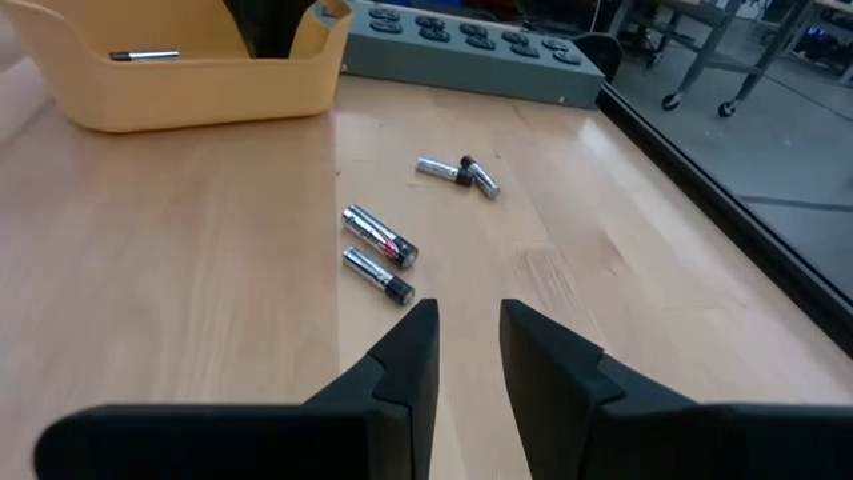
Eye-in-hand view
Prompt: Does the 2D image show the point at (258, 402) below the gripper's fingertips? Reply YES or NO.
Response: YES.

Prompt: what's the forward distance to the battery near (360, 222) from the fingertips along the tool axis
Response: Roughly 13.8 centimeters ahead of the tips.

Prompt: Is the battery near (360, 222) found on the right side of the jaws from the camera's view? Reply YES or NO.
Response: NO.

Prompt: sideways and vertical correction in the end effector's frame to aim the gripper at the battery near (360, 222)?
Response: You'd move 4.9 centimeters to the left and 2.0 centimeters down.

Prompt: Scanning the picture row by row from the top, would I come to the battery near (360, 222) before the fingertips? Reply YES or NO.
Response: YES.

